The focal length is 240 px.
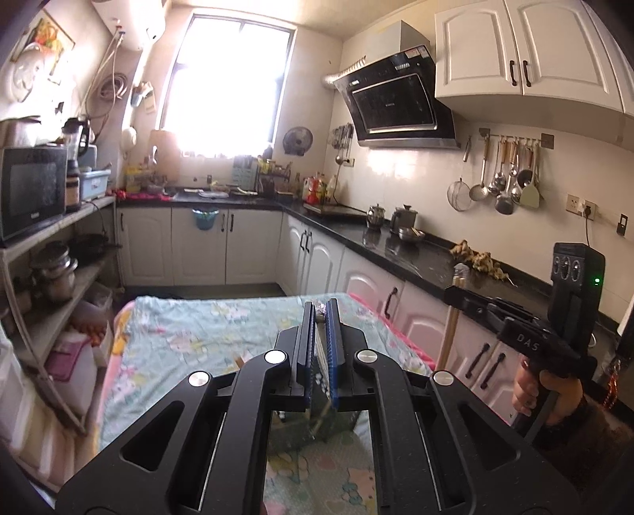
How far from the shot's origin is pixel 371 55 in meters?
1.18

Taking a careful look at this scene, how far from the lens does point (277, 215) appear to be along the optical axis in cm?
177.9

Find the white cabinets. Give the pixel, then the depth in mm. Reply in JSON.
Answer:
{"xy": [396, 301], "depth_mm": 821}

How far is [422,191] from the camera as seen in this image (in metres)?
1.33

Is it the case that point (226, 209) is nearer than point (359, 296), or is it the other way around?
point (359, 296)

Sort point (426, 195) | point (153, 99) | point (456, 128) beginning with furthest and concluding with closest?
point (153, 99), point (426, 195), point (456, 128)

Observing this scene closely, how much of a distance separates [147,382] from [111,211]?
138.7 cm

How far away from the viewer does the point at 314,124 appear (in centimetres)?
216.6

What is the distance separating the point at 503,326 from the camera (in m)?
0.14

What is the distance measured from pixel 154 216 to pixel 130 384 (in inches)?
53.26

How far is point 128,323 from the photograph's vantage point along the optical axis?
0.49m

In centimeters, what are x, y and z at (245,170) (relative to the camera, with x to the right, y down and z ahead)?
(-63.4, -74.1, 204.8)

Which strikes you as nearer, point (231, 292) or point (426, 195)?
point (426, 195)

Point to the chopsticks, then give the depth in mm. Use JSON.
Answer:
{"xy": [452, 329], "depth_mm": 205}

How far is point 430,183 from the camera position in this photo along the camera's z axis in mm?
1269

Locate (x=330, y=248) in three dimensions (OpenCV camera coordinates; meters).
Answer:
(0.069, -0.021, 1.230)

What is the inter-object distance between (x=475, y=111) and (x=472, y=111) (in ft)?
0.08

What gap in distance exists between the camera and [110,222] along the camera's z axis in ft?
3.86

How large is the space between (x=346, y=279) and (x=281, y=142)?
1592 millimetres
